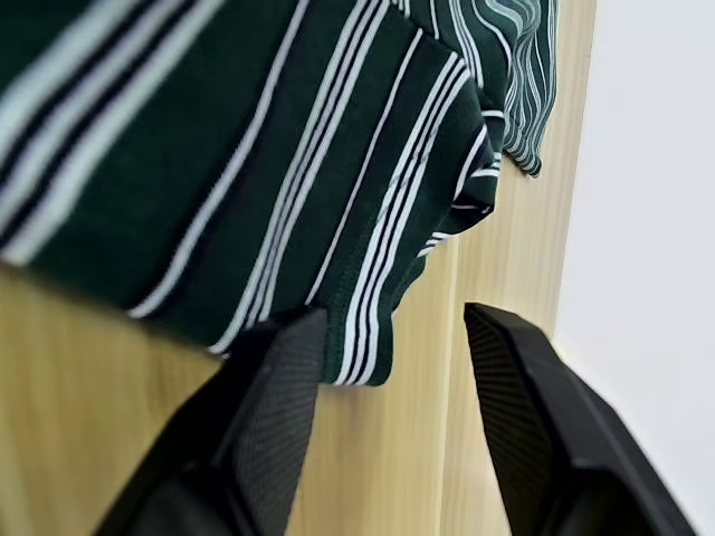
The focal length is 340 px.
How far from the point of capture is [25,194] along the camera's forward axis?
0.217 feet

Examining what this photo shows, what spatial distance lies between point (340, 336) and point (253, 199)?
54 mm

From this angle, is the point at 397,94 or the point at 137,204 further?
the point at 397,94

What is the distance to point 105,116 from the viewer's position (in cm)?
7.2

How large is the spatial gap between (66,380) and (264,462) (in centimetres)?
5.3

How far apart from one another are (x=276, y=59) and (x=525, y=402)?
0.095 meters

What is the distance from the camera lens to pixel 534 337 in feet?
0.236

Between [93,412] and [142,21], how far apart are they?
0.292ft

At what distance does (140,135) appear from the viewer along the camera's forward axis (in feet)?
0.241

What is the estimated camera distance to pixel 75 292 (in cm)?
7.6

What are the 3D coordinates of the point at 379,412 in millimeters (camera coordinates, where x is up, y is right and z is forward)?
(-61, 7, 162)

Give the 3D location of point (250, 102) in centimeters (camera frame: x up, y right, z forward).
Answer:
(4.5, -2.8, 8.4)

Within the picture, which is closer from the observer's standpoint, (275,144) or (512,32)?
(275,144)

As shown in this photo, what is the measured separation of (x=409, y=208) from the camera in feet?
0.425

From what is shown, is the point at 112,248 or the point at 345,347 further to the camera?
the point at 345,347

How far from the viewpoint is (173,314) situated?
0.268ft

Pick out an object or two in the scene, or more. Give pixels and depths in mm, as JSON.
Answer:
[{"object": "sleeve", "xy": [369, 247], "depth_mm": 120}]

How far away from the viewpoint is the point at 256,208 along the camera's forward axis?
0.289 ft
